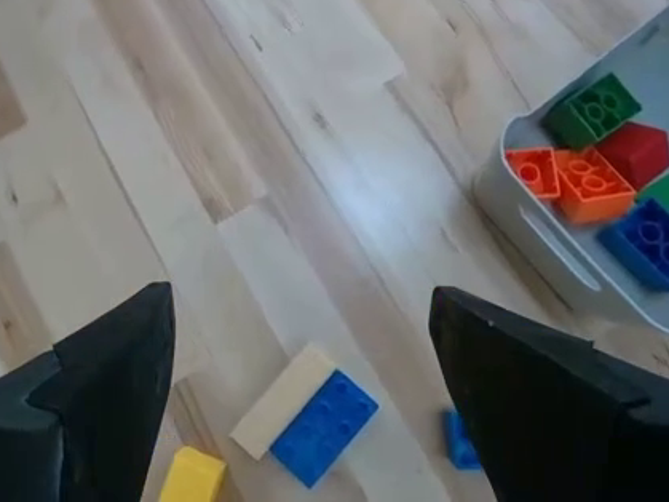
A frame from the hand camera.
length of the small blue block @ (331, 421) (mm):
63
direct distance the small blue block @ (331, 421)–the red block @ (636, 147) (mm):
255
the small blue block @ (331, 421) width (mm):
32
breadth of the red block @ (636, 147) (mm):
37
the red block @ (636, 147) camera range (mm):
321
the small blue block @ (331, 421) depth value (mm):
309
